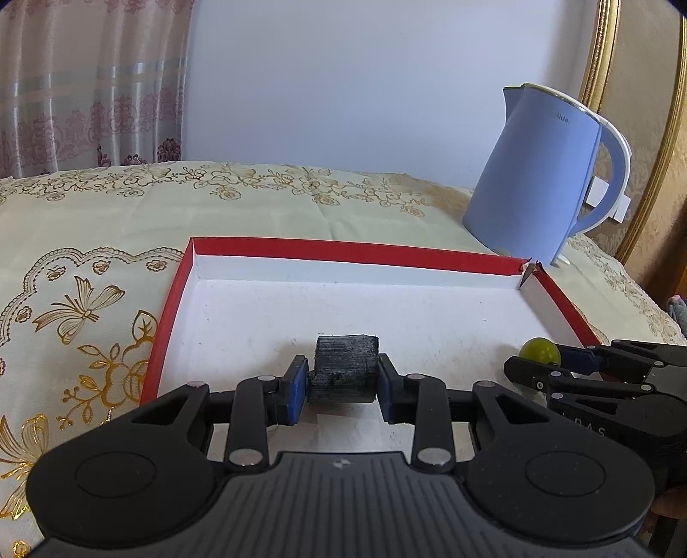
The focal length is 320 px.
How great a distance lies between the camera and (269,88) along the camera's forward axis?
878 millimetres

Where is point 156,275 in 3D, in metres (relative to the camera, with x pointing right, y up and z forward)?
(-0.144, 0.008, 0.221)

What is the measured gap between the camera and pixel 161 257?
0.24 metres

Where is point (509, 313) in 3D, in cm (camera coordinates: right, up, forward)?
(15.8, -2.6, 27.1)

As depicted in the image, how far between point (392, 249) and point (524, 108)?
27.6 cm

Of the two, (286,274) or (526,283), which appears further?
(526,283)

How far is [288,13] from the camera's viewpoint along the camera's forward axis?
717mm

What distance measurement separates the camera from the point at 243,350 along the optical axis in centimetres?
18.7

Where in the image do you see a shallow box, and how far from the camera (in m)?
(344, 251), 0.245 m

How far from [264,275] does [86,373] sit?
0.15 meters

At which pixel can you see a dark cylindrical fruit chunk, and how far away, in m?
(345, 364), 0.139 m

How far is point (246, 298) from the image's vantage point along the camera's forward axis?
222mm

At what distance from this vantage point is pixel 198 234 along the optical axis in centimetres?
27.6

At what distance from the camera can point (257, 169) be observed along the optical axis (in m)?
0.43

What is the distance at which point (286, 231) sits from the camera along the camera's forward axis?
310mm

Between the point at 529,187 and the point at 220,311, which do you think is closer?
the point at 220,311

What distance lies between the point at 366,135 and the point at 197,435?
1006 mm

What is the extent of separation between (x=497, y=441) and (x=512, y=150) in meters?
0.39

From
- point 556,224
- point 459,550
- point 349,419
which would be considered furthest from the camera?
point 556,224

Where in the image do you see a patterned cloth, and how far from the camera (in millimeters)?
(85,258), 215 millimeters
